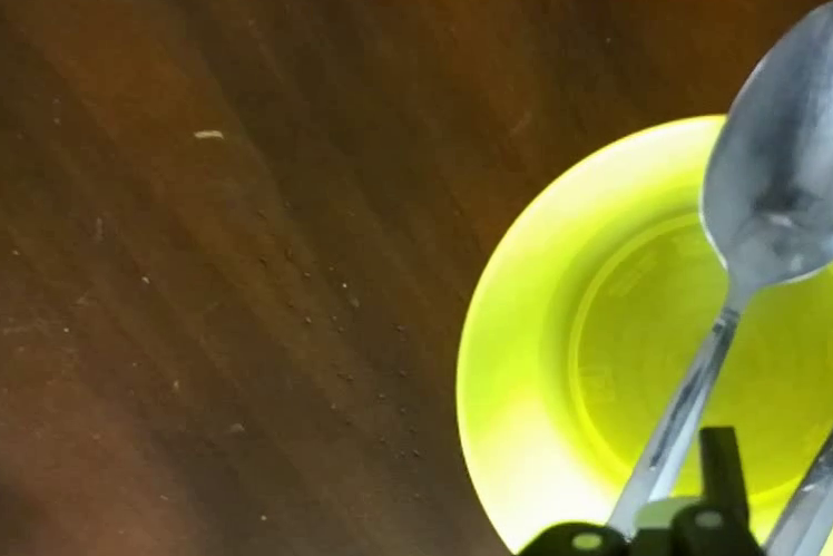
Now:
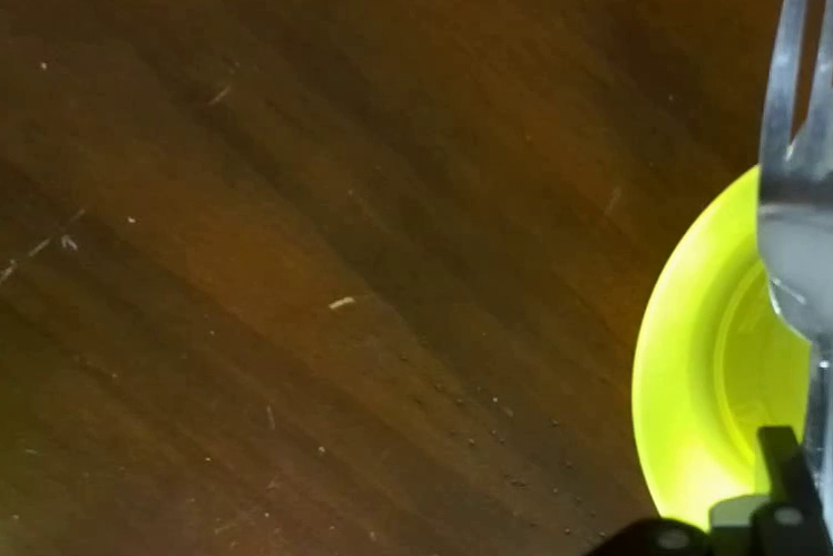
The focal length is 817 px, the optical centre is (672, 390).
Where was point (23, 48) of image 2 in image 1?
out of view
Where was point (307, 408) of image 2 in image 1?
[142, 232]
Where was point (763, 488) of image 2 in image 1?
moved
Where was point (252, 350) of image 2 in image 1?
[97, 153]
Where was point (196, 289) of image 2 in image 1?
[52, 68]
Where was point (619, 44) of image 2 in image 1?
out of view
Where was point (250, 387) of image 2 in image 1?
[84, 191]
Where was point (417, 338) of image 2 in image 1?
[279, 196]
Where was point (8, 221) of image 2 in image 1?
out of view
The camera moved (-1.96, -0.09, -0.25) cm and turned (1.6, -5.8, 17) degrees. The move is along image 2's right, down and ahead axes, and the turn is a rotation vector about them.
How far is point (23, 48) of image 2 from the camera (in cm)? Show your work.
Same point in image 1: out of view, so can't triangulate
Depth by eye ≈ 21.6 cm
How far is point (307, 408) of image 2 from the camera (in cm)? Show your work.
Same point in image 1: (142, 232)
Lens distortion: small
Corrected for the turn = (142, 232) rotated by (-1.6, 5.8, -17) degrees = (235, 404)
Disparity in x = 235 − 307 = -72 px
Pixels from centre = 235 − 672 = -437 px
Depth = (focal length × move right − pixels from centre × move ahead) / disparity = (817 × (-1.96) − (-437) × (-0.25)) / (-72) = (-1601.32 − 109.25) / (-72) = -1710.57 / (-72) = 23.8 cm
